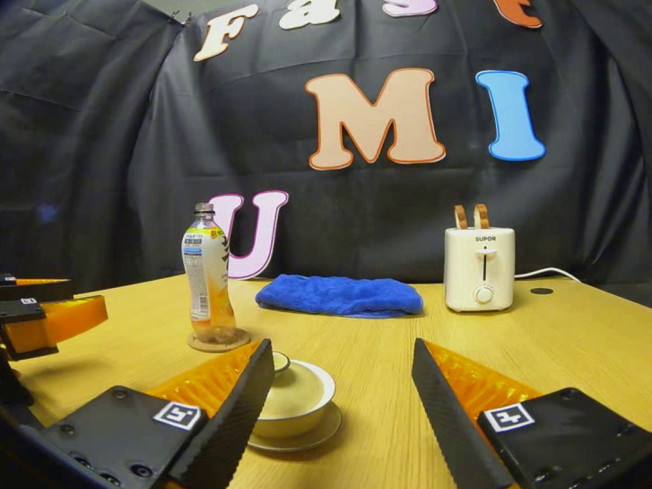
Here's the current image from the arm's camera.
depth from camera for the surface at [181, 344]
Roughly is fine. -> approximately 349 mm
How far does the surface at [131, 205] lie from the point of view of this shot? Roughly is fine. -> approximately 972 mm
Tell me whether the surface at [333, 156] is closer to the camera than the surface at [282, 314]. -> no
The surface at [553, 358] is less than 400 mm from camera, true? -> yes
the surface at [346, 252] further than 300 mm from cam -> yes
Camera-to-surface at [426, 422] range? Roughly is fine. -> approximately 188 mm
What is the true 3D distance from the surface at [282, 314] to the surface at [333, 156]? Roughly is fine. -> approximately 488 mm
